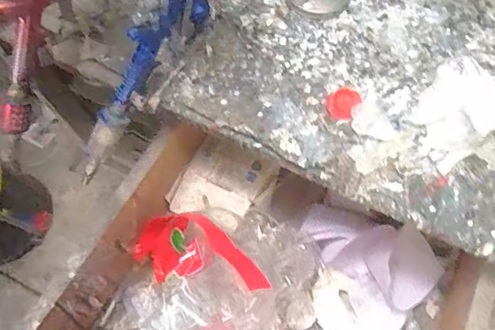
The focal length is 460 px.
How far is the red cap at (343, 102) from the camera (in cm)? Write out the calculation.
Opposite edges: (325, 102), (361, 102)
True span: about 4.7 cm
Span in the image = 361 - 325 = 36 px
Distance = focal length * true span / span in the image = 460 * 4.7 / 36 = 60.1 cm
